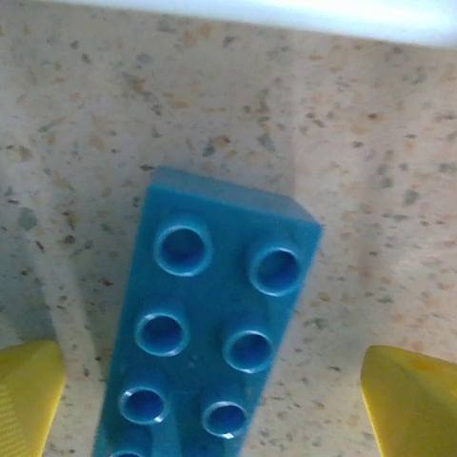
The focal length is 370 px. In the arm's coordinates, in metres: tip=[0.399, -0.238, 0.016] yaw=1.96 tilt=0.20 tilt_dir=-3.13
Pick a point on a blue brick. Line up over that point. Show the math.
Blue brick: at (223, 254)
Where the gripper would land: (210, 364)
Gap right in the picture ≈ 0.002 m
Gap up in the picture ≈ 0.036 m
Picture right, in the arm's axes = (cos(yaw), sin(yaw)) = (cos(1.96), sin(1.96)) = (-0.379, 0.925)
Picture up, in the arm's axes = (-sin(yaw), cos(yaw)) = (-0.925, -0.379)
Move = gap right × picture right + gap up × picture up = 0.002 × (-0.379, 0.925) + 0.036 × (-0.925, -0.379) = (-0.034, -0.012) m
New position = tip + move = (0.399, -0.238) + (-0.034, -0.012) = (0.365, -0.250) m
Length of the move = √((-0.034)² + (-0.012)²) = 0.036 m
Lined up before the move (within 0.02 m)? 0.036 ≥ 0.02, so no
